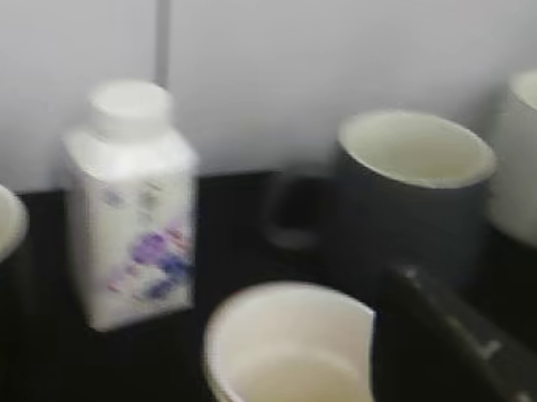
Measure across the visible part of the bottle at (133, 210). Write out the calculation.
Real size ~ 12.2 cm
Edge pixels: (127, 81), (139, 320)
Size in the image = sqrt((139 - 127)**2 + (320 - 81)**2) = 239 px
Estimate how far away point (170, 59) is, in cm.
49.5
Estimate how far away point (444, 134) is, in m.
0.439
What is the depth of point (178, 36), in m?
0.488
